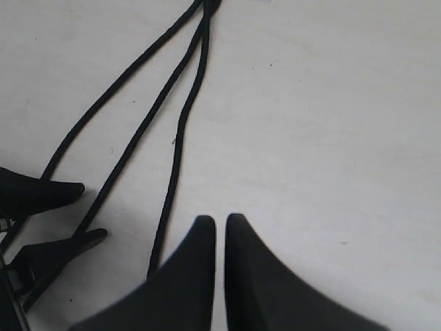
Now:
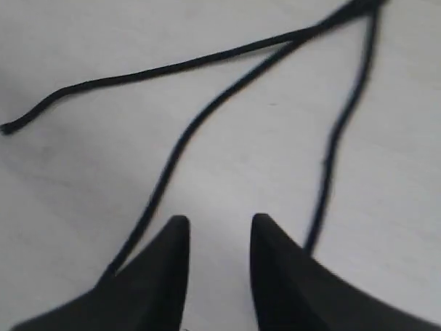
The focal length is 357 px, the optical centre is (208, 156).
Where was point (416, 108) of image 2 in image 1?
[243, 86]
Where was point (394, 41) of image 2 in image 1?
[224, 36]
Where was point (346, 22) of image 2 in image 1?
[188, 26]
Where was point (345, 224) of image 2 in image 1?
[197, 187]
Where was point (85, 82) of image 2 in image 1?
out of view
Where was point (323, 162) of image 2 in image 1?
[178, 142]
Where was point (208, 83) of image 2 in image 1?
[85, 93]
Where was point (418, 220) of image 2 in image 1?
[248, 173]
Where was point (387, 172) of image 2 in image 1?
[225, 140]
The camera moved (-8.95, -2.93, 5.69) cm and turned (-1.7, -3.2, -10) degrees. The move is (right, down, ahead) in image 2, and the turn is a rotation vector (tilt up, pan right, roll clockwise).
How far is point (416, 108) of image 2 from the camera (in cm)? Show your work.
In image 1: (243, 86)
Lens distortion: small
Without the rotation = (243, 86) rotated by (1.7, 3.2, 10) degrees = (276, 83)
Disparity in x = 276 − 416 = -140 px
Pixels from centre = 276 − 208 = 68 px
Depth = (focal length × move right − pixels from centre × move ahead) ÷ disparity = (357 × (-8.95) − 68 × 5.69) ÷ (-140) = (-3195.15 − 386.92) ÷ (-140) = -3582.07 ÷ (-140) = 25.6 cm
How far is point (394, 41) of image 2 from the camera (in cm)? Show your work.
In image 1: (224, 36)
Lens distortion: small
Without the rotation = (224, 36) rotated by (1.7, 3.2, 10) degrees = (266, 30)
Disparity in x = 266 − 394 = -128 px
Pixels from centre = 266 − 208 = 58 px
Depth = (focal length × move right − pixels from centre × move ahead) ÷ disparity = (357 × (-8.95) − 58 × 5.69) ÷ (-128) = (-3195.15 − 330.02) ÷ (-128) = -3525.17 ÷ (-128) = 27.5 cm
